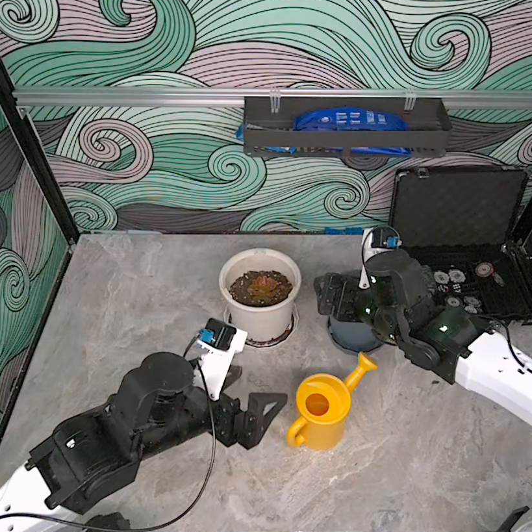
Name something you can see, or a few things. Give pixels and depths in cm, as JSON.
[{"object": "red-green succulent in white pot", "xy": [255, 288], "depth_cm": 97.9}]
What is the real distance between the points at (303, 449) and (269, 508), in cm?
11.6
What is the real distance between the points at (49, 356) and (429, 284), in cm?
84.9
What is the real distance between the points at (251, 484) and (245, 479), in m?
0.014
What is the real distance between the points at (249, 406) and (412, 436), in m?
0.451
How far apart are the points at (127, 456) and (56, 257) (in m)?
0.854
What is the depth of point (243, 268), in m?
1.023
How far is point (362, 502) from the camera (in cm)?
82.1
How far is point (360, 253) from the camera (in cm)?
68.4
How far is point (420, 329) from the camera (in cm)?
60.0
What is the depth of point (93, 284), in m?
1.136
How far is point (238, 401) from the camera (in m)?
0.567
